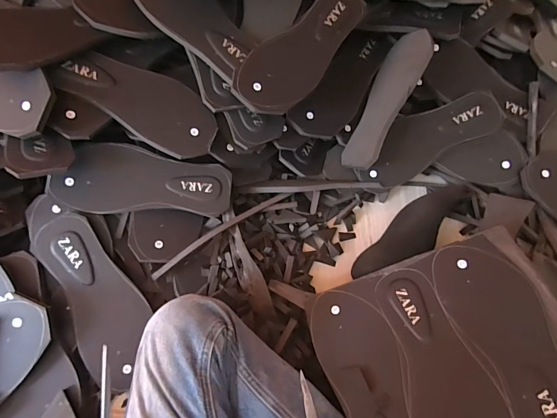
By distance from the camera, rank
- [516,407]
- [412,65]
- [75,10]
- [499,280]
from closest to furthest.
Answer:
[516,407] → [499,280] → [75,10] → [412,65]

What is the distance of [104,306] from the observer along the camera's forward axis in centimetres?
48.9

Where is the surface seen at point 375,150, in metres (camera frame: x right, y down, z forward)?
(0.148, -0.090, 0.543)

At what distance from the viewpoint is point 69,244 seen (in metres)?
0.484

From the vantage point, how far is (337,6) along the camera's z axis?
54.5 cm

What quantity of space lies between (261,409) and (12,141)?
45.1 cm

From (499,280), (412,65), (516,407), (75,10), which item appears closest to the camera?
(516,407)

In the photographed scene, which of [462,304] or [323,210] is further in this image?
[323,210]

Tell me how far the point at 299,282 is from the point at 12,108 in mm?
453

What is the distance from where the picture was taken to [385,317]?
45.9 cm

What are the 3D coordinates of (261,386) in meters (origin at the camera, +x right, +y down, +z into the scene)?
(-0.020, 0.199, 0.400)

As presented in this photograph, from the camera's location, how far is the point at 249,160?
573 millimetres

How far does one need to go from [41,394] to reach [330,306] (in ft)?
1.265

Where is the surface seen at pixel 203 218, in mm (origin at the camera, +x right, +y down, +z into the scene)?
(-117, 14, 556)

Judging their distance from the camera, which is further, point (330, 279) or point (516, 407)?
point (330, 279)

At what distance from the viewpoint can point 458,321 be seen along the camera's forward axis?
433mm

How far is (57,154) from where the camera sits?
46.9 cm

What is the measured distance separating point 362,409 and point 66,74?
22.28 inches

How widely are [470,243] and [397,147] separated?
20.0 cm

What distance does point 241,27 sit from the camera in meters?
0.527

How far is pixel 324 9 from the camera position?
1.774 ft

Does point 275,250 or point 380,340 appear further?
point 275,250

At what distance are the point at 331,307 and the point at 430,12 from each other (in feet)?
1.686
